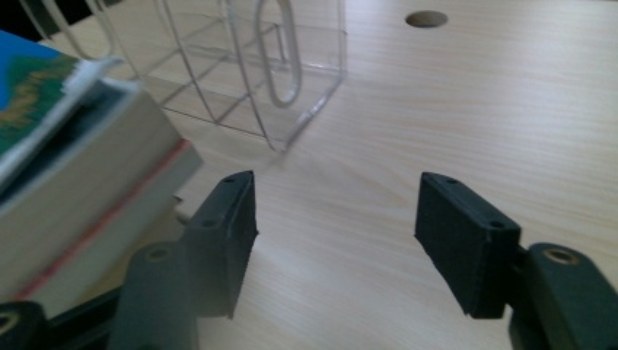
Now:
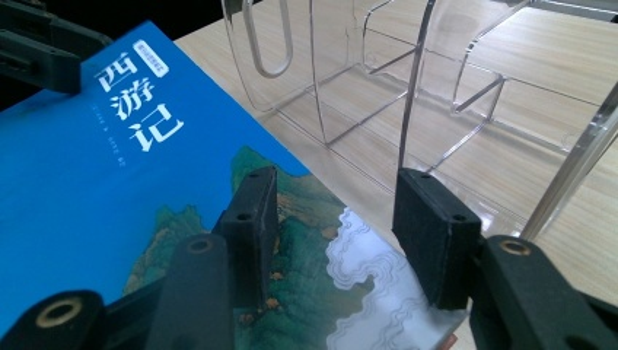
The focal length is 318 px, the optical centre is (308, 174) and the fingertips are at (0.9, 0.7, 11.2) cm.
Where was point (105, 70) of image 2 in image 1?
out of view
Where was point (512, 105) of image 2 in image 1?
[302, 50]
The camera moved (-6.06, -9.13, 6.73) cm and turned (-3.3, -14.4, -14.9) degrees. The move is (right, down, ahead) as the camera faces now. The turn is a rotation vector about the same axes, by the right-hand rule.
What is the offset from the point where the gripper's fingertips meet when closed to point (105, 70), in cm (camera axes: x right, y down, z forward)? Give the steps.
Match in image 1: out of view, so can't triangulate
Depth by eye ≈ 19.1 cm
Right of the camera = (x - centre x) × depth / focal length = (105 - 308) × 19.1 / 318 = -12.2 cm
Down from the camera = (y - centre y) × depth / focal length = (70 - 174) × 19.1 / 318 = -6.2 cm
Offset = (right, down, depth) - fingertips = (-12.2, -6.2, 19.1) - (0.9, 0.7, 11.2) = (-13.1, -6.9, 7.9) cm
Between the fingers? no
